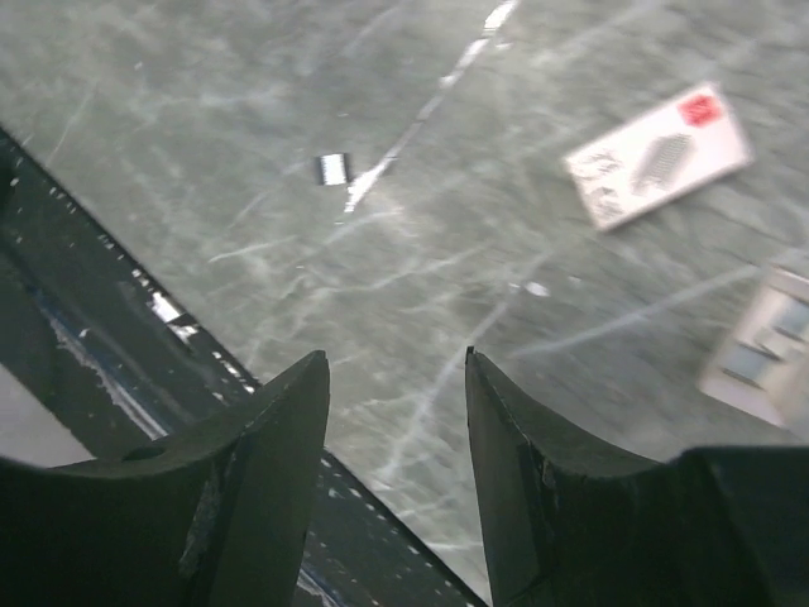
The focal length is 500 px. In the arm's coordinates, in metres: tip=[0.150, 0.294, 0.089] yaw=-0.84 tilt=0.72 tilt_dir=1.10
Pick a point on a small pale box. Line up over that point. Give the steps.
Small pale box: at (766, 349)
Where the gripper would land: (455, 308)
Error right in the picture ≈ 0.123 m
Error up in the picture ≈ -0.008 m
Picture right, in the arm's axes = (cos(yaw), sin(yaw)) = (cos(-0.84), sin(-0.84)) = (0.667, -0.745)
Picture up, in the arm's axes = (-sin(yaw), cos(yaw)) = (0.745, 0.667)
Move = error right × picture right + error up × picture up = 0.123 × (0.667, -0.745) + (-0.008) × (0.745, 0.667) = (0.076, -0.097) m
Goal = tip + move = (0.150, 0.294) + (0.076, -0.097) = (0.226, 0.197) m
Distance to move = √(0.076² + (-0.097)²) = 0.123 m
Lined up already (within 0.02 m)? 0.123 ≥ 0.02, so no
